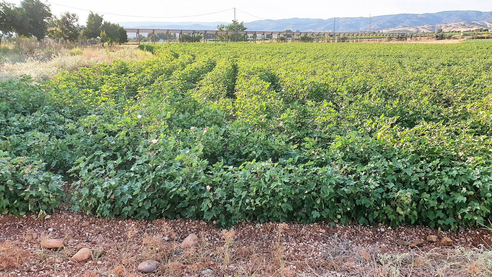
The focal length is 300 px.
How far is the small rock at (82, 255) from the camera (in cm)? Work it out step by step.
Opposite edges: (73, 261), (87, 248)
True size ≈ 19.4 cm
Apparent size = √((87 - 73)² + (261 - 248)²) = 19 px
Depth = focal length × true size / apparent size = 300 × 19.4 / 19 = 306.3 cm
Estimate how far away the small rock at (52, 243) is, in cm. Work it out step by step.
Opposite edges: (40, 243), (63, 243)
True size ≈ 23.6 cm
Apparent size = 63 - 40 = 23 px
Depth = focal length × true size / apparent size = 300 × 23.6 / 23 = 307.8 cm
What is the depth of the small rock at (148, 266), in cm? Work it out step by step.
Opposite edges: (137, 266), (158, 266)
True size ≈ 19.8 cm
Apparent size = 158 - 137 = 21 px
Depth = focal length × true size / apparent size = 300 × 19.8 / 21 = 282.9 cm
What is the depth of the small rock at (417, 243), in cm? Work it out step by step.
Opposite edges: (409, 245), (423, 241)
True size ≈ 15.7 cm
Apparent size = √((423 - 409)² + (245 - 241)²) = 15 px
Depth = focal length × true size / apparent size = 300 × 15.7 / 15 = 314.0 cm
